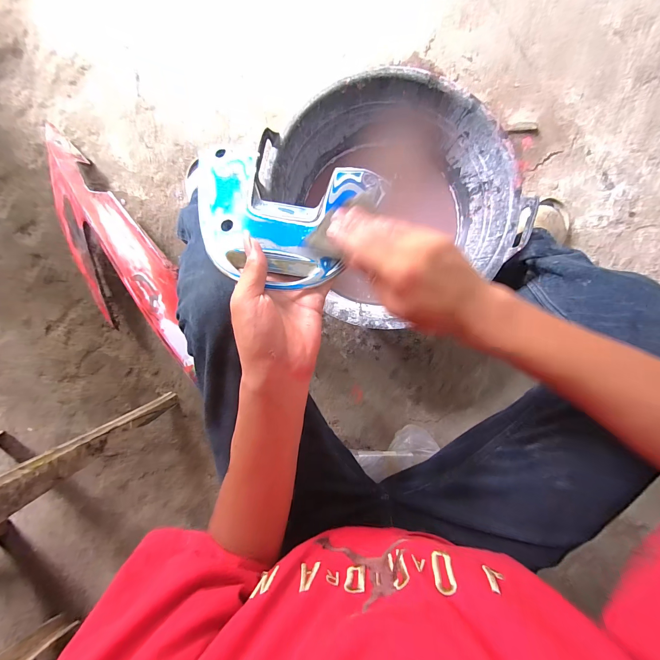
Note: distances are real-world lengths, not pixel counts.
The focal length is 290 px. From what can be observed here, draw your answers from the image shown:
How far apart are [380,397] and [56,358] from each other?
79.1 centimetres

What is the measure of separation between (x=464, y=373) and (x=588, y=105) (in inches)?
29.37

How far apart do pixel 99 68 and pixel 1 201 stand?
43.5cm

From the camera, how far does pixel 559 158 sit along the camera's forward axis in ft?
2.337

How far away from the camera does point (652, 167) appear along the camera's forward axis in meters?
0.706

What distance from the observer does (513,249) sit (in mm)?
497

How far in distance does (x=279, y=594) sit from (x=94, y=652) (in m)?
0.125

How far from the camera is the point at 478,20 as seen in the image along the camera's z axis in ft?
2.380

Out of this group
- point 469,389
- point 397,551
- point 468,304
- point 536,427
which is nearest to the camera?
point 468,304

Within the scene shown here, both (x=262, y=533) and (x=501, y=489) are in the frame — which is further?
(x=501, y=489)

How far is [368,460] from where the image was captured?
1.738 feet

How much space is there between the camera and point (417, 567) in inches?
9.72

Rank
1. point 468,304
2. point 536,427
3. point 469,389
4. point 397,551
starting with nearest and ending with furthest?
point 468,304 < point 397,551 < point 536,427 < point 469,389

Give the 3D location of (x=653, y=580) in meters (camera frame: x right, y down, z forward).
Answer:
(0.228, 0.176, 0.201)

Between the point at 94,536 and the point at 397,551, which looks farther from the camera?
the point at 94,536

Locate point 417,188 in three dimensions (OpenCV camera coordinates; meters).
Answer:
(0.210, -0.339, 0.684)

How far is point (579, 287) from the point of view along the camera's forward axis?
0.413 metres

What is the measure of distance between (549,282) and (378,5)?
844 mm

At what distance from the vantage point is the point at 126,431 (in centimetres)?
55.5

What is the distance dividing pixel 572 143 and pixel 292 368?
94.0 centimetres

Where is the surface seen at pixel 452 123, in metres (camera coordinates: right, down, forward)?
(0.241, -0.408, 0.563)

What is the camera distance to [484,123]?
1.737ft

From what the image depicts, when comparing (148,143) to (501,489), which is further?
(148,143)
